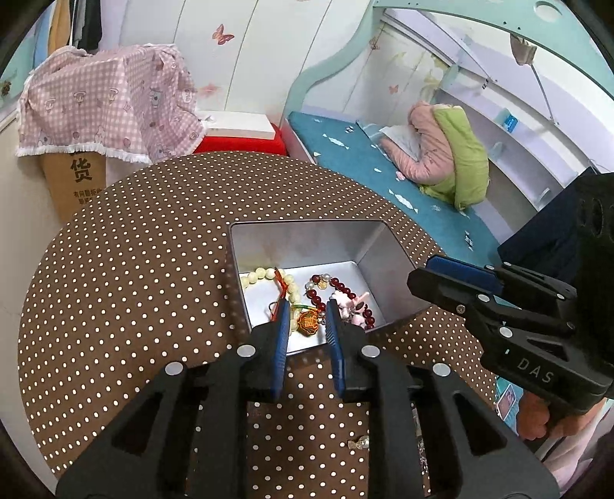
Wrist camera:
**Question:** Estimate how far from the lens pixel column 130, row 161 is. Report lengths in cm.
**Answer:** Maybe 52.7 cm.

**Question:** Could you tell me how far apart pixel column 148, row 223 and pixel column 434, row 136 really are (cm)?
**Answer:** It's about 134.9 cm.

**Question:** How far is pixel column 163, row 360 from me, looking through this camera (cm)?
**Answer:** About 13.6 cm.

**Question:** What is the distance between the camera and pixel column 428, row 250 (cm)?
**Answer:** Its depth is about 32.9 cm.

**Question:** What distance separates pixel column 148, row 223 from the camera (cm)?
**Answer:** I'd say 20.6 cm.

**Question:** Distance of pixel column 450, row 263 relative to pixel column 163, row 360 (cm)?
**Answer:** About 21.9 cm apart.

